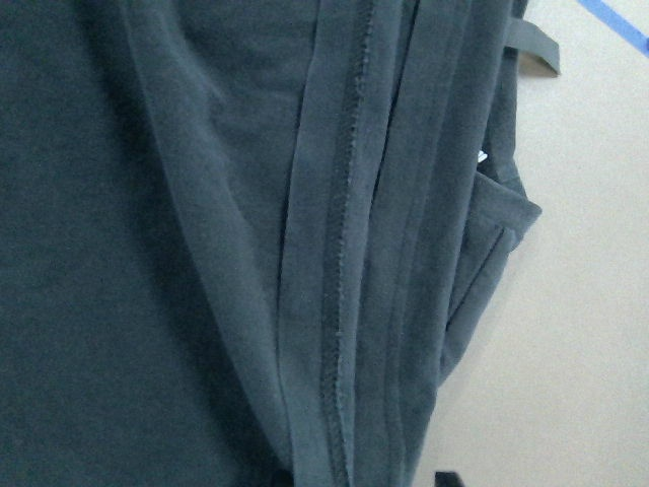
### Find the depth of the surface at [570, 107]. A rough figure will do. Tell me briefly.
Close to 228 mm.

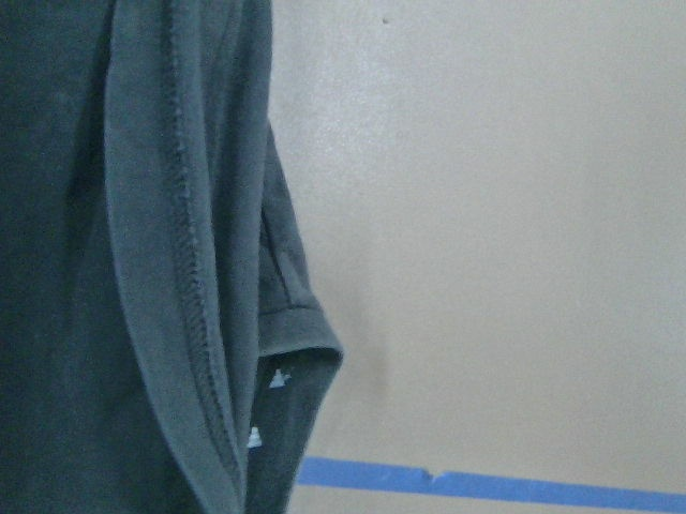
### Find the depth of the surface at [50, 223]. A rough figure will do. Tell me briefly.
Close to 144 mm.

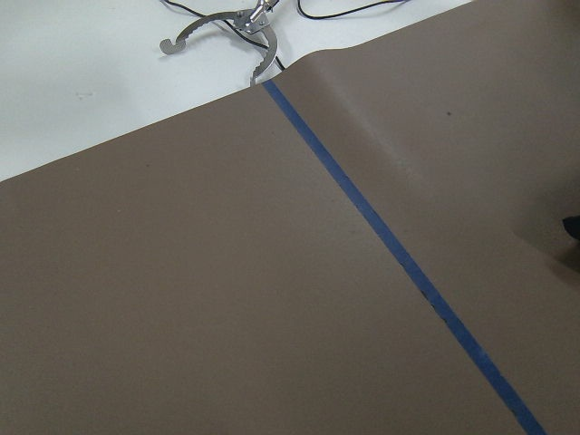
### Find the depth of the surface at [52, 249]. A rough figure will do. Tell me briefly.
Close to 308 mm.

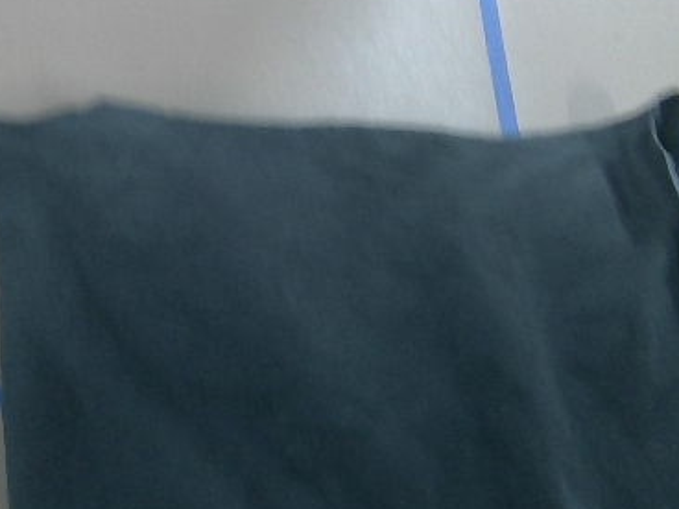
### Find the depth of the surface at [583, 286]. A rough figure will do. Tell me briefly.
Close to 418 mm.

